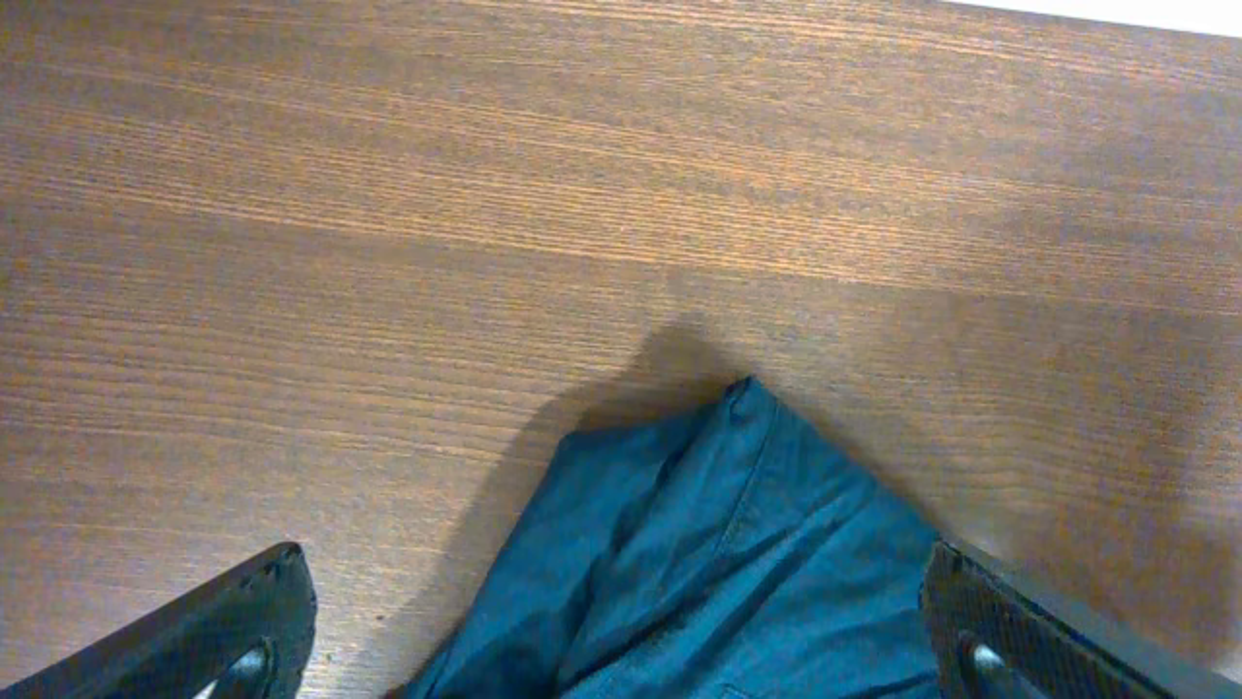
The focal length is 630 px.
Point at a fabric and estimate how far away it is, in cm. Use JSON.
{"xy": [705, 573], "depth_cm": 29.5}
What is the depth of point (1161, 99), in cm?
32.9
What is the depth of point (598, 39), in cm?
31.0
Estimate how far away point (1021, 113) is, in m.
0.324
